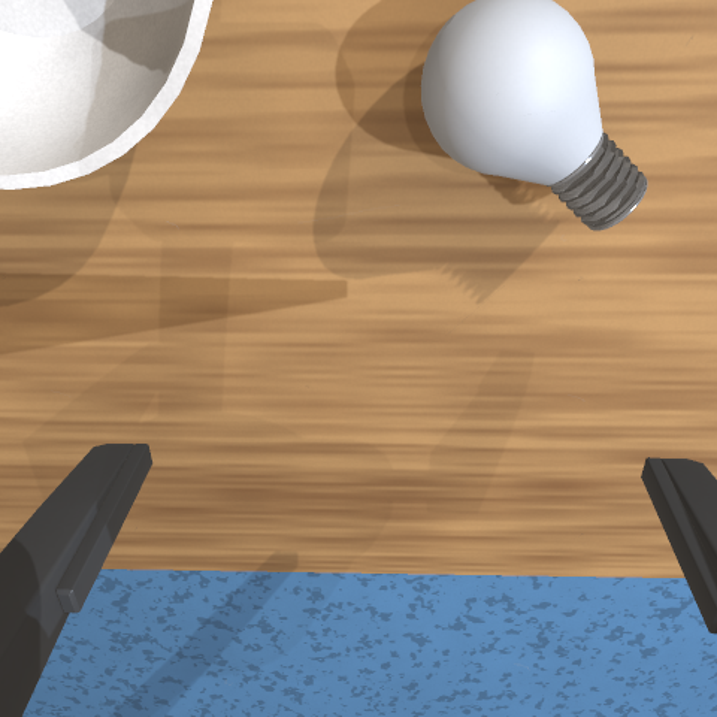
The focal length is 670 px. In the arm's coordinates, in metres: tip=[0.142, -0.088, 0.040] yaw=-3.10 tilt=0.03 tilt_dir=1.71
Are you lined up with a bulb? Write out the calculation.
Bulb: at (528, 106)
Where the gripper would land: (399, 262)
Gap right in the picture: about 0.024 m
Gap up in the picture: about 0.050 m
Picture right, in the arm's axes = (cos(yaw), sin(yaw)) = (cos(-3.10), sin(-3.10)) = (-0.999, -0.042)
Picture up, in the arm's axes = (-sin(yaw), cos(yaw)) = (0.042, -0.999)
Move = gap right * picture right + gap up * picture up = 0.024 * (-0.999, -0.042) + 0.050 * (0.042, -0.999) = (-0.022, -0.051) m
New position = tip + move = (0.142, -0.088) + (-0.022, -0.051) = (0.120, -0.139) m
Distance to move = sqrt((-0.022)^2 + (-0.051)^2) = 0.056 m
Lined up (within 0.02 m)? 0.056 >= 0.02, so no
